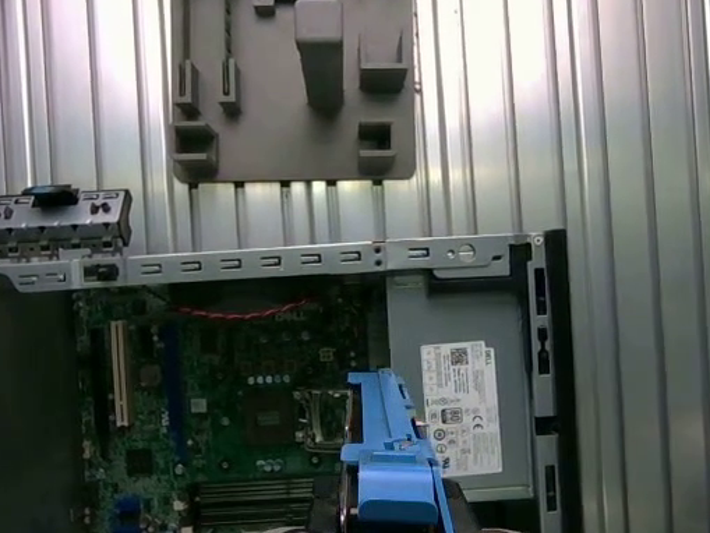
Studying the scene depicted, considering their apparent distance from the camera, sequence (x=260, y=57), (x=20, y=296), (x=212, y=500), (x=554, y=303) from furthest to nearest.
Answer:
(x=260, y=57) > (x=212, y=500) > (x=20, y=296) > (x=554, y=303)

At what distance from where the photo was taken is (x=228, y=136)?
18.72 inches

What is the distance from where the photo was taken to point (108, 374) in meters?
0.452

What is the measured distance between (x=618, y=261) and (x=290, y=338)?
29.4 centimetres

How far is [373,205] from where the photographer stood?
48.2 cm

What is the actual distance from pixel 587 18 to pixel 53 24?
1.541 feet

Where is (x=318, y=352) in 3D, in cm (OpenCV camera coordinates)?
(-3.0, 7.1, 45.5)

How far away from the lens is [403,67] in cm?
44.1

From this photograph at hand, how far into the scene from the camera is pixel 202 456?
45.2 cm

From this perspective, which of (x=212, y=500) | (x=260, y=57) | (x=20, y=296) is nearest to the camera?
(x=20, y=296)

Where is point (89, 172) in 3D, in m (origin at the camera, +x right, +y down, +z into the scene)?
(-0.231, -0.082, 0.482)

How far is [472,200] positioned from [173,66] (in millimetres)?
278

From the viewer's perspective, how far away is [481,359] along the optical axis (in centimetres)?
31.8

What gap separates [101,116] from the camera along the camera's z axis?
48.4cm

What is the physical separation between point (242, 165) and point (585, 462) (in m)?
0.396

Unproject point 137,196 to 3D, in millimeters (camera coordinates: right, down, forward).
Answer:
(-189, -61, 482)

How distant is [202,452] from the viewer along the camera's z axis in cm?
45.2

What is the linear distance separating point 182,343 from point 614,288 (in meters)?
0.376

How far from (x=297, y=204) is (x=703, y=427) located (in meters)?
0.409

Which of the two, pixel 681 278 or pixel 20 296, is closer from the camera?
pixel 20 296

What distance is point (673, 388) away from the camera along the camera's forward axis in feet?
1.571

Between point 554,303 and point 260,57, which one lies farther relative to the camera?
point 260,57

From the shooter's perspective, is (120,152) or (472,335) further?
(120,152)
